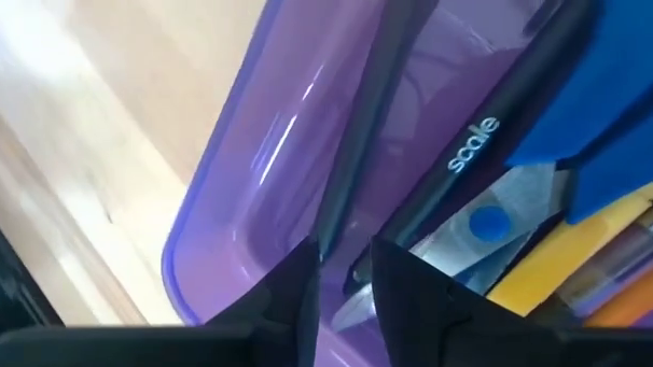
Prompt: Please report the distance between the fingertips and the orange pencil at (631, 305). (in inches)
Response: 2.9 inches

